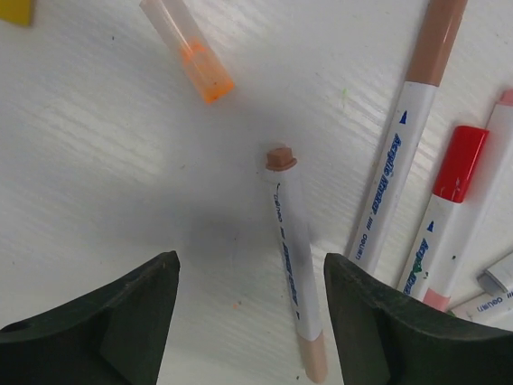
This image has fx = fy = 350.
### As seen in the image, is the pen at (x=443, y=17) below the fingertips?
no

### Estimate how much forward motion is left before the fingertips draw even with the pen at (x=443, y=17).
about 5.2 cm

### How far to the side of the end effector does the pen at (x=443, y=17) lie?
6.9 cm to the right

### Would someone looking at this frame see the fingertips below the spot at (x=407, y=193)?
yes

